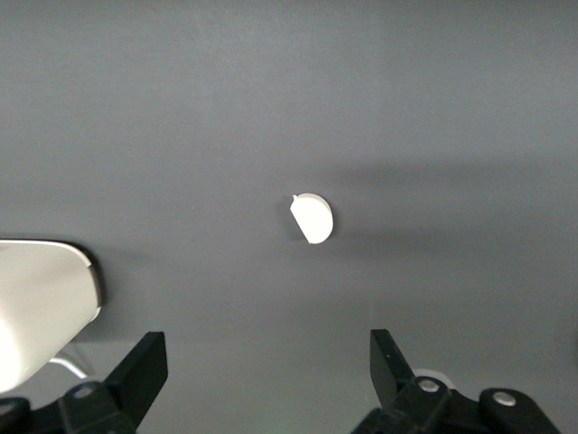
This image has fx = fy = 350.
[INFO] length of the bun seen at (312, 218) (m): 0.068
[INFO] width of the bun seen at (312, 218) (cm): 4.8
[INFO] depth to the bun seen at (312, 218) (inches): 17.2
